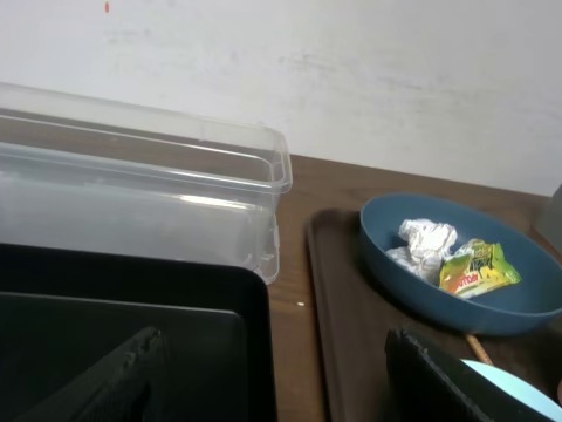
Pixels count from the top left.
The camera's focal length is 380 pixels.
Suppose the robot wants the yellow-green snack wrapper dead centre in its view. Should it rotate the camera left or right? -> right
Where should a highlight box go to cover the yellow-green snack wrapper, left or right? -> right
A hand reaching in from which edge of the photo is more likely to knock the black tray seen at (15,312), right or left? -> left
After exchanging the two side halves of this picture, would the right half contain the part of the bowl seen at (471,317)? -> no
